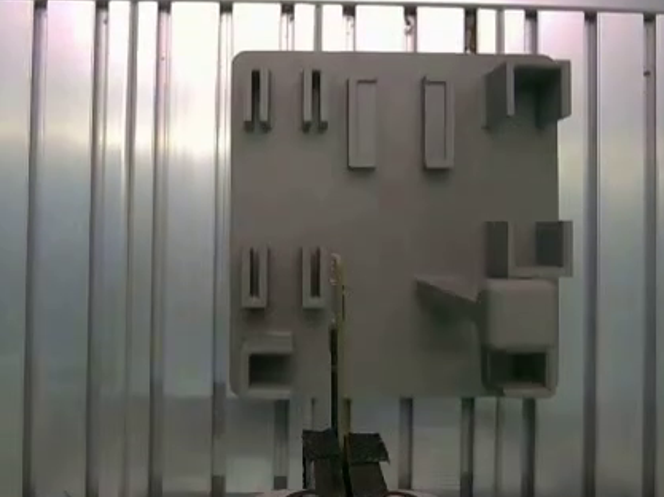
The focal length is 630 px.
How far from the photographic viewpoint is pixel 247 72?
368mm

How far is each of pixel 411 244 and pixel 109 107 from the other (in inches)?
8.30

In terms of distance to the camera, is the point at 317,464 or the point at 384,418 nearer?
the point at 317,464

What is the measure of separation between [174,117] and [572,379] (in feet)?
1.004

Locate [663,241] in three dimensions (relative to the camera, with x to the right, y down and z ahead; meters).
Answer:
(0.215, -0.005, 0.420)

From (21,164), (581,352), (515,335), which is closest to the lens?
(515,335)

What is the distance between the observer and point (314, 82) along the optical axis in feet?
1.252

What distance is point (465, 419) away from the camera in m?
0.416

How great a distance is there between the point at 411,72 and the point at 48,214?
24.7 cm

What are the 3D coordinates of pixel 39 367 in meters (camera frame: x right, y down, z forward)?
(-0.185, 0.075, 0.392)

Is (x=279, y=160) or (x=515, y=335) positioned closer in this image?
(x=515, y=335)

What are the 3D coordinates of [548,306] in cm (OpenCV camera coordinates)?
(8.9, 2.4, 26.5)

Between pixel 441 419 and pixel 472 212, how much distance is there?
13.3 cm

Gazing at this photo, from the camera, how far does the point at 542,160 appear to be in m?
0.406

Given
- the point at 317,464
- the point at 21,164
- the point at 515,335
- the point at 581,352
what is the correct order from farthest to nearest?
the point at 581,352 → the point at 21,164 → the point at 515,335 → the point at 317,464

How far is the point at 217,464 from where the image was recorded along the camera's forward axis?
402mm

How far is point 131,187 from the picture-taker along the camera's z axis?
39.5 cm

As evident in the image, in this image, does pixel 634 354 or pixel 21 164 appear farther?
pixel 634 354

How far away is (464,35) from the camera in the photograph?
411mm

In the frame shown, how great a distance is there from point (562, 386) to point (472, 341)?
0.068 metres

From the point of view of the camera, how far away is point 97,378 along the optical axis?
39.6cm

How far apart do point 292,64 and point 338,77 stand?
30 millimetres

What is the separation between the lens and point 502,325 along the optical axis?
26.4 cm
